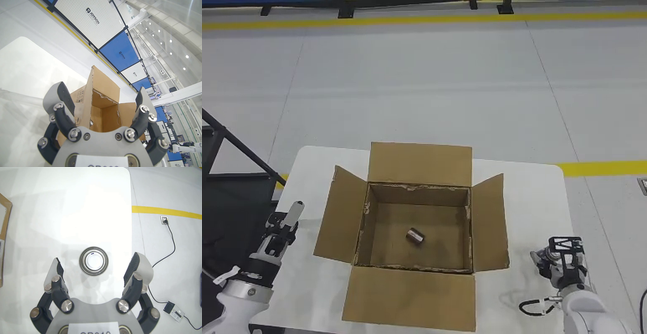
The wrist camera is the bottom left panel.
How far from the camera would you say pixel (76, 247) is?
Approximately 20.8 cm.
Depth to the desk at (79, 214), please.
Approximately 22.0 cm.
What depth does the camera see pixel (21, 230) at?
Approximately 19.6 cm.
Pixel (86, 190) is how far from the camera?
Approximately 23.3 cm.
What is the distance between the camera and pixel (17, 272)?
Approximately 18.5 cm.
